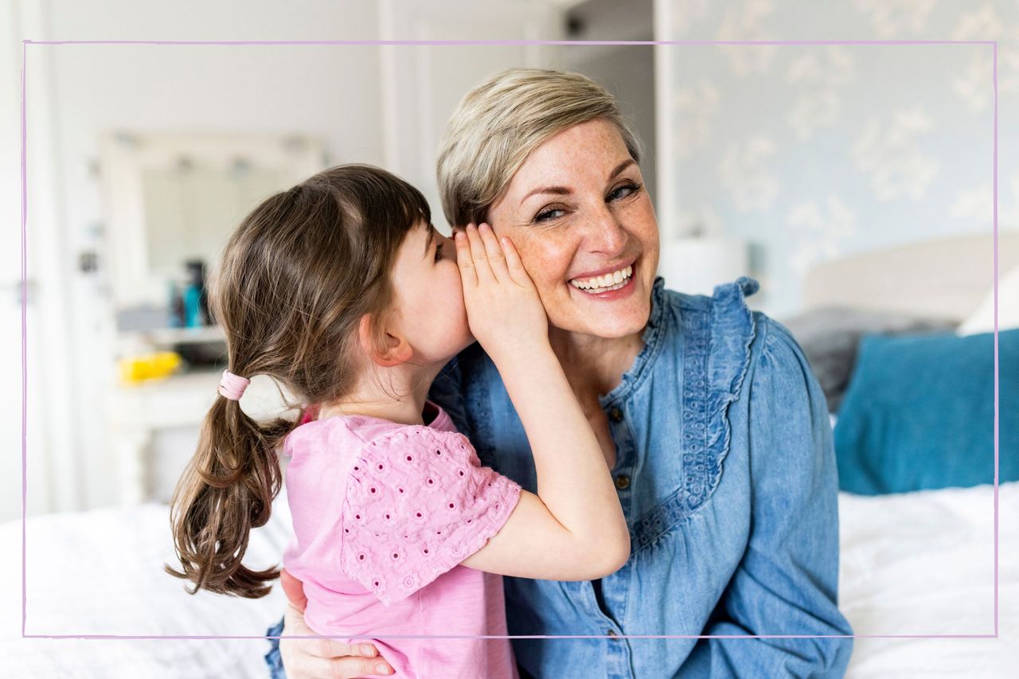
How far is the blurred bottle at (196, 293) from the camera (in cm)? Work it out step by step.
Endpoints: (192, 259), (199, 326)
Real size ≈ 13.6 cm
Apparent size = √((199 - 192)² + (326 - 259)²) = 67 px
Focal length ≈ 760 px
Distance from the camera = focal length · real size / apparent size = 760 · 13.6 / 67 = 154.3 cm
